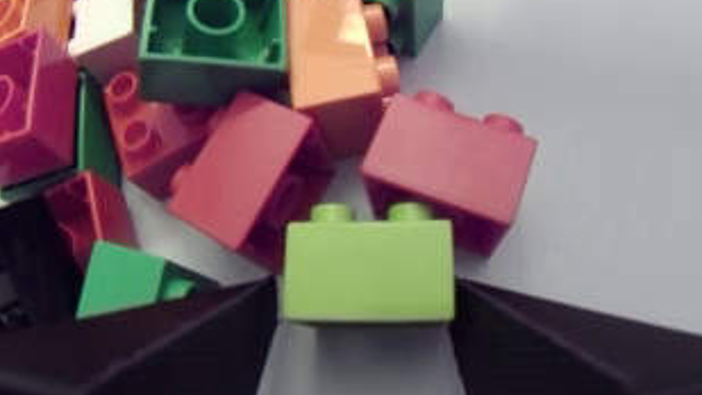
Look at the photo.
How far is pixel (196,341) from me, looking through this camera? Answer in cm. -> 6.7 cm
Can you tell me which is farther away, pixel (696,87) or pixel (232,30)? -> Pixel (696,87)
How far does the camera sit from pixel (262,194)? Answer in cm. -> 10.2 cm
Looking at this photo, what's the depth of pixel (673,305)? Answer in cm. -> 11.2 cm
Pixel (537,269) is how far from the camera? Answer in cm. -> 12.0 cm
